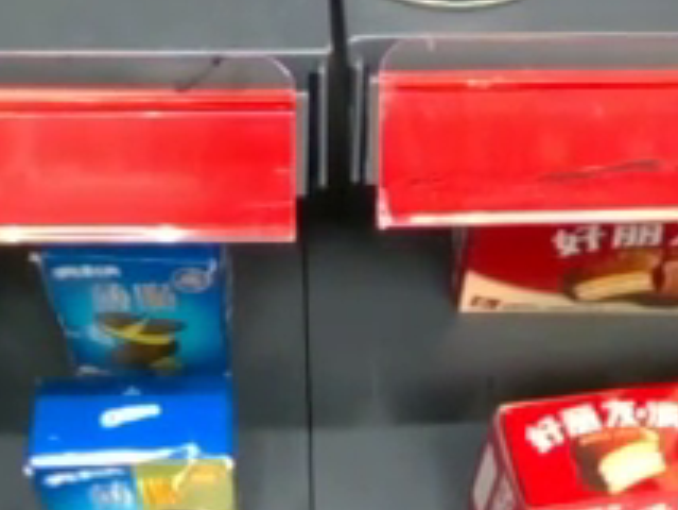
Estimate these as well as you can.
> Next: the surface at (77, 505) or the surface at (11, 390), which is closer to the camera?
The surface at (77, 505).
> Work out how far the surface at (55, 196) is from the camera's viewpoint. Answer in metres. No need to be exact.
Approx. 0.26 m.
> Distance from the surface at (488, 466) to the surface at (577, 384) (metres)? No need to be exact.
Approx. 0.10 m.
> For this photo, is the surface at (122, 495) or the surface at (577, 384) closer to the camera?
The surface at (122, 495).
> What is the depth value of the surface at (657, 364) (metres)? No need to be exact.
Approx. 0.59 m.
> Find the depth of the surface at (488, 466). Answer in metres. No need to be exact.
Approx. 0.51 m.
> Q: distance between the surface at (657, 364) and the surface at (11, 390) (metres)? No need to be exact.
Approx. 0.37 m.
